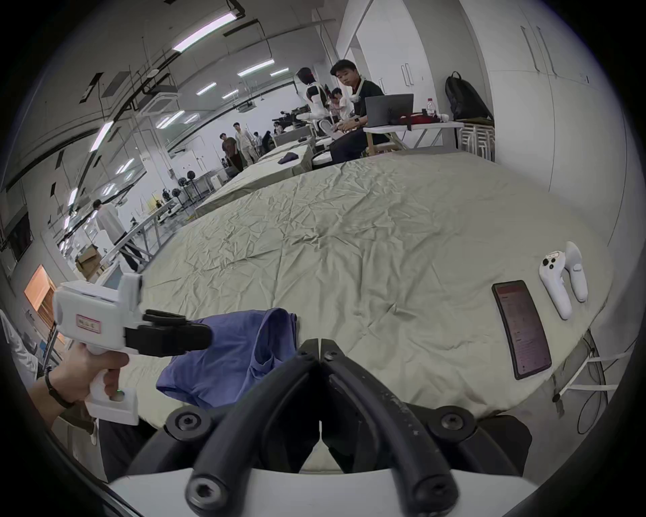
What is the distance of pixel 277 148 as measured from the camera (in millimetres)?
4254

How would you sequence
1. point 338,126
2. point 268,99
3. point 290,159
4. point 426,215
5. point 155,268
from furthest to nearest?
point 268,99 → point 290,159 → point 338,126 → point 155,268 → point 426,215

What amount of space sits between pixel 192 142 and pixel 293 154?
23.356 ft

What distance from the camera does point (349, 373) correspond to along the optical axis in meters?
0.071

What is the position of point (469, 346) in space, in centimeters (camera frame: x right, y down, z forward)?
(19.5, 11.7, 18.8)

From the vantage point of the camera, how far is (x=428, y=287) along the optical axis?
27.9cm

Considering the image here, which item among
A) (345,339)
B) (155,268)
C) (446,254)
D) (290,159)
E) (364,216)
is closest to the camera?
(345,339)

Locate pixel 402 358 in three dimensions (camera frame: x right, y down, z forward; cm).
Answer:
(10.4, 13.0, 21.5)

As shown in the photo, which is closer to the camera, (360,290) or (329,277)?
(360,290)

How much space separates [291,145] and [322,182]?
3660mm

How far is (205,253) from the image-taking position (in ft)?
2.058

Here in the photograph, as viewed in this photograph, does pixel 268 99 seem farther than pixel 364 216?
Yes

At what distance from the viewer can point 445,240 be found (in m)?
0.342

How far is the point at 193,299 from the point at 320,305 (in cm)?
37.4

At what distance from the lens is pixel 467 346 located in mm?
189

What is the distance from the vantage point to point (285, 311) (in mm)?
300

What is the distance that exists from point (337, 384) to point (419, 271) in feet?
0.962

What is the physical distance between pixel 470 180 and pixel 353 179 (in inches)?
17.97

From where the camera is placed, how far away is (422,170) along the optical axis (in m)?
0.647

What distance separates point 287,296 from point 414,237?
28.9 centimetres

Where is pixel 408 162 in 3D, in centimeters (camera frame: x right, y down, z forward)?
(39.5, -45.0, 75.7)

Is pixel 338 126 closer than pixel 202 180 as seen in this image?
Yes

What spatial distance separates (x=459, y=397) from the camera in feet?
0.486
